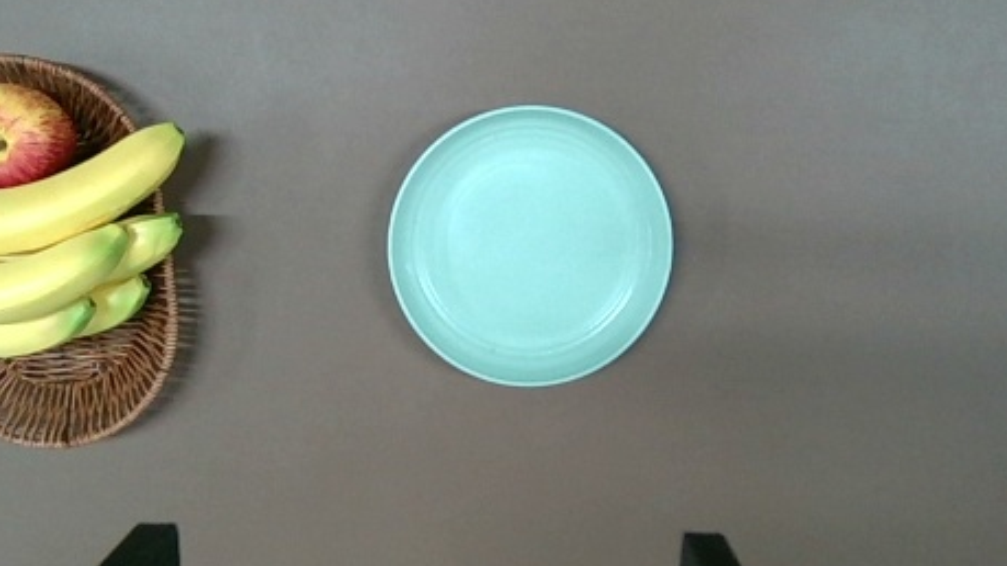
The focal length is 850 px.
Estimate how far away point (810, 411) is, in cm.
63.5
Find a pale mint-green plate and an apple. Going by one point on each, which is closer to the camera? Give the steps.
Pale mint-green plate: at (529, 218), depth ~ 61.3 cm
Apple: at (7, 134), depth ~ 54.0 cm
Compare the depths: 54.0 < 61.3
Closer to the camera: apple
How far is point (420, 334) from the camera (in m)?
0.604
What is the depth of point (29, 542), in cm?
66.4
